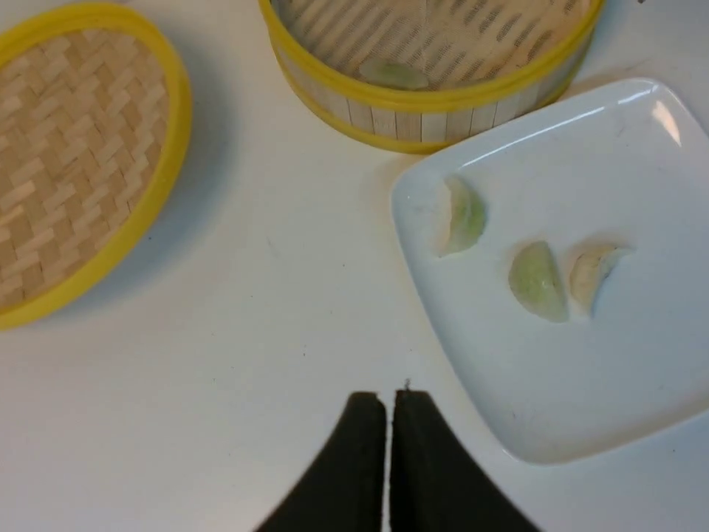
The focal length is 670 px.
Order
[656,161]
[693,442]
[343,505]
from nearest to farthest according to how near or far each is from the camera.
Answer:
[343,505] → [693,442] → [656,161]

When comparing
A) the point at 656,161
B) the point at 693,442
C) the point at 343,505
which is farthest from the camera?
the point at 656,161

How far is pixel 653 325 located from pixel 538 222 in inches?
4.12

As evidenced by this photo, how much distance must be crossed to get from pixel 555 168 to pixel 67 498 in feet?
1.343

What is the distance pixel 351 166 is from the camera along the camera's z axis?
1.679 feet

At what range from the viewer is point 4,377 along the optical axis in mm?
483

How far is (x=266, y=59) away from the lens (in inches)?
21.72

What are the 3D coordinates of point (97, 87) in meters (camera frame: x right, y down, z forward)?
(-0.194, -0.135, 0.513)

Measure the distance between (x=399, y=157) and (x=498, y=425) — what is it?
212 millimetres

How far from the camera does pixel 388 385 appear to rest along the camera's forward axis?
1.489ft

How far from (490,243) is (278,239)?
155 millimetres

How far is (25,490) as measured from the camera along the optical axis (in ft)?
1.492

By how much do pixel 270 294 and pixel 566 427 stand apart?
22.2cm

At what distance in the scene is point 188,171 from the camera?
52.4cm

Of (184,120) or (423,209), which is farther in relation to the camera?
(423,209)

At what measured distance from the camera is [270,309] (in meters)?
0.480

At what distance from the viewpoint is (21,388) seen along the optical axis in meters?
0.479

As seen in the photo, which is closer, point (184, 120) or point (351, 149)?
point (184, 120)

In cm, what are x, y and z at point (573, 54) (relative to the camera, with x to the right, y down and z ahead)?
(15.3, -14.8, 46.6)

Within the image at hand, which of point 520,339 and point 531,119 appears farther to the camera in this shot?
point 531,119

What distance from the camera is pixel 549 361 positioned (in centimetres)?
44.4

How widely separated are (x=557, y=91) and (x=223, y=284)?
28.7 centimetres

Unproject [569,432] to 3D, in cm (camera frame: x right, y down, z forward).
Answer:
(13.9, 10.8, 42.8)
